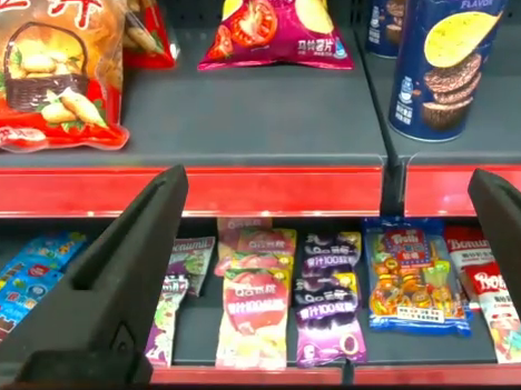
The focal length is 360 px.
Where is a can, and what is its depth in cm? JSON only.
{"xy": [453, 17], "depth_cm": 23.2}
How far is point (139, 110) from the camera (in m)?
0.341
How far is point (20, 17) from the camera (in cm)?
30.0
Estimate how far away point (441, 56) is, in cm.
24.8
